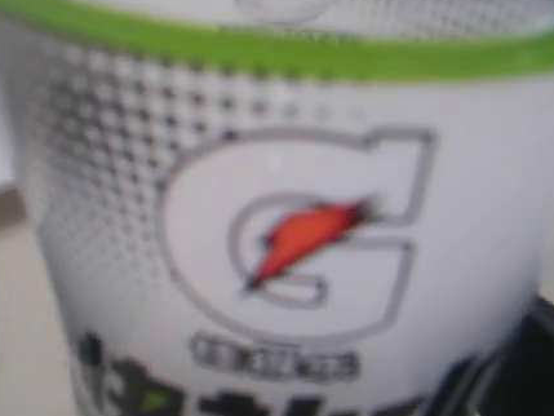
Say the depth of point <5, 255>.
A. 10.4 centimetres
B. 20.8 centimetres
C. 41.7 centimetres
B.
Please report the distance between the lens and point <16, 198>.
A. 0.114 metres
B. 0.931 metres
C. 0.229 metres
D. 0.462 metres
C.
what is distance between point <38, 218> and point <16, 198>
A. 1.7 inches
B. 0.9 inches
B.
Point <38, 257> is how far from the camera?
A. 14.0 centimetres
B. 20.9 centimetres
B.
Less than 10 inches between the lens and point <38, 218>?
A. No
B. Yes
B.
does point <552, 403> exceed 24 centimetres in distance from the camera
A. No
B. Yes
A.
